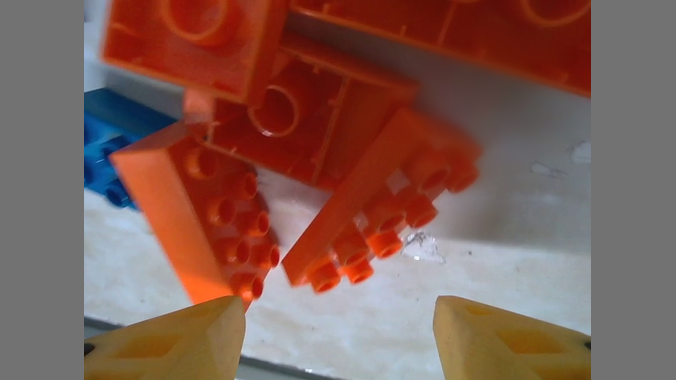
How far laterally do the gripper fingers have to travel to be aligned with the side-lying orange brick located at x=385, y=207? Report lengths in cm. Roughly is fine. right 1
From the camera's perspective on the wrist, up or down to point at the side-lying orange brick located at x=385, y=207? up
